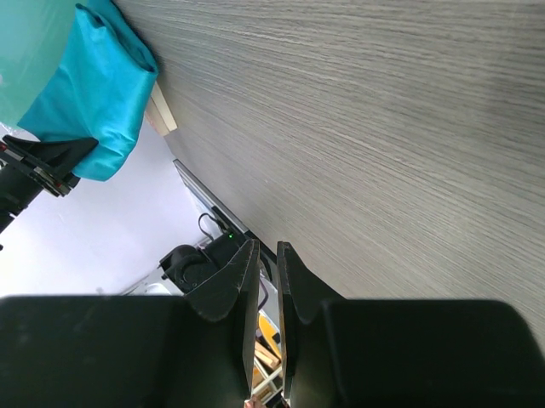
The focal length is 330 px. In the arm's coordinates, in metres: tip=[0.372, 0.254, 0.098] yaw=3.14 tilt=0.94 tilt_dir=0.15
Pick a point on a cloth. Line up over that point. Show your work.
Cloth: pixel (95, 97)
Spot straight below the gripper: (394, 160)
Offset right in the image ≈ -0.409 m
Offset up in the image ≈ -0.183 m (as if seen from straight overhead; perspective puts the point's pixel above the landing spot)
Image right, in the arm's axes = (cos(yaw), sin(yaw)) = (cos(3.14), sin(3.14)) = (-1.000, 0.002)
Image up, in the arm's axes = (-sin(yaw), cos(yaw)) = (-0.002, -1.000)
Move = offset right · image right + offset up · image up = -0.409 · (-1.000, 0.002) + (-0.183) · (-0.002, -1.000) = (0.409, 0.182) m
Goal = tip + move = (0.372, 0.254) + (0.409, 0.182) = (0.781, 0.436) m
Distance to move = √(0.409² + 0.182²) = 0.448 m
Already lined up (within 0.02 m)? 0.448 ≥ 0.02, so no
